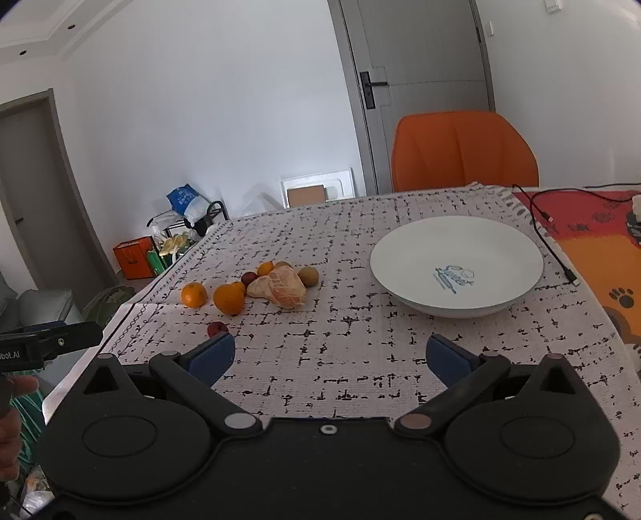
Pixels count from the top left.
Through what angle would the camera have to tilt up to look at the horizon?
29°.
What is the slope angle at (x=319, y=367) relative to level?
0°.
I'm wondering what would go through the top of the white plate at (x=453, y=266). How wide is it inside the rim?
0.195 metres.
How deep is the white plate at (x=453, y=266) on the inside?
0.034 metres.
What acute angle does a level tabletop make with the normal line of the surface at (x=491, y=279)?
85°.
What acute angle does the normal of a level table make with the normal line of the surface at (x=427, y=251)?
22°.
